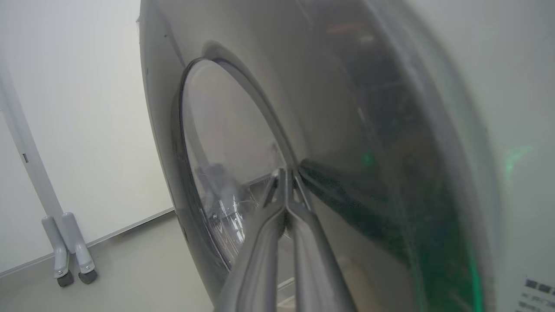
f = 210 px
Can you see the wheeled frame leg?
yes

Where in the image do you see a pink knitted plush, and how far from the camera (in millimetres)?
no pink knitted plush visible

